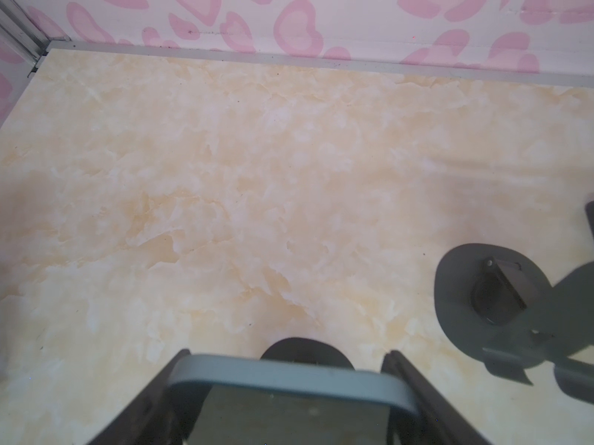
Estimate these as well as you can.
(1) Next: depth of the surface at (x=198, y=77) minus depth of the surface at (x=359, y=265).
Solution: 8.2 cm
(2) Which would the camera see as farther away: the surface at (x=68, y=216) or the surface at (x=199, y=291)?
Solution: the surface at (x=68, y=216)
(3) Please tell me the depth of the surface at (x=412, y=88) as seen from the camera.
Solution: 26.1 cm
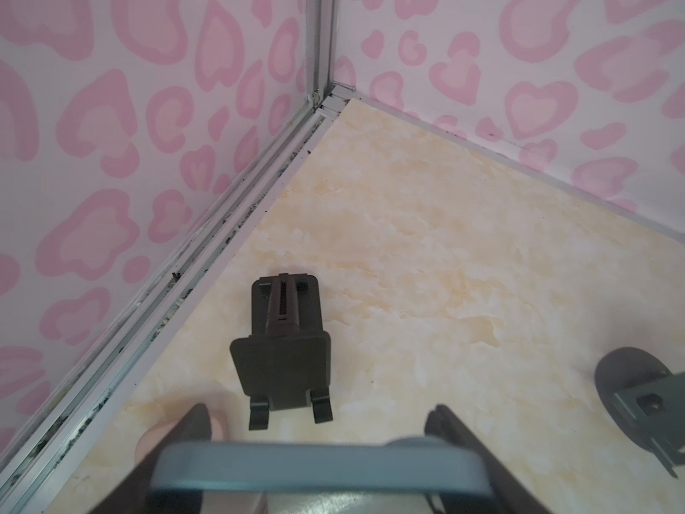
(4) Next: depth of the surface at (x=552, y=484) minus depth of the black folding stand seen at (x=282, y=356).
Solution: 6.5 cm
(5) Which would the camera see as farther away: the blue-grey phone seen at (x=318, y=467) or the surface at (x=465, y=59)?
Solution: the surface at (x=465, y=59)
(6) Please tell me the depth of the surface at (x=595, y=80) as seen from the camera.
Solution: 33.1 cm
